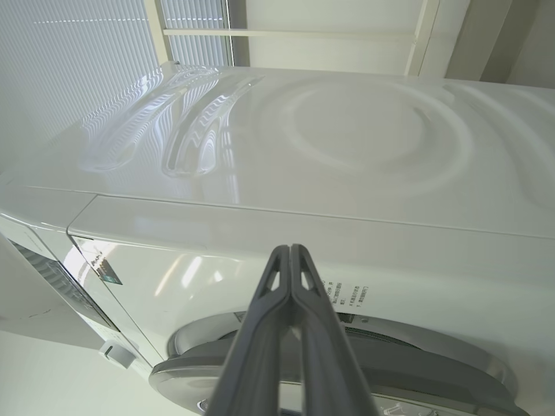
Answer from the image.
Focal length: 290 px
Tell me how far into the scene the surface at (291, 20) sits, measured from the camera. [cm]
Somewhere near 79.7 cm.
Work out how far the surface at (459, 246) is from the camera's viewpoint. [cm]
I'd estimate 21.7 cm.
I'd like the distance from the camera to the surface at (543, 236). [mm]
About 223 mm from the camera.
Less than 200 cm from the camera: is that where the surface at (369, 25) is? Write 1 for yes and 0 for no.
1
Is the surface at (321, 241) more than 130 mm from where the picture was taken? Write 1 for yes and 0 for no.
1
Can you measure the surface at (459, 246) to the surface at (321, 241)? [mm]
Estimated: 108 mm.
